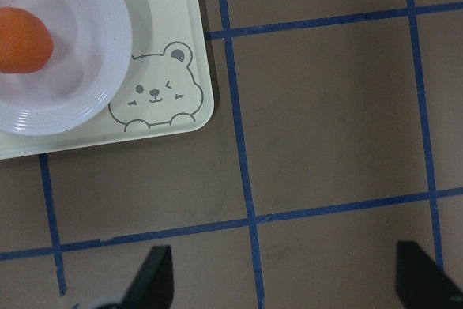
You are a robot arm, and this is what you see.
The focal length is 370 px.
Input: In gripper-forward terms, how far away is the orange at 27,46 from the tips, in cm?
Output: 23.9 cm
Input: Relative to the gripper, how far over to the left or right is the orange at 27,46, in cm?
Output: 25.2 cm to the left
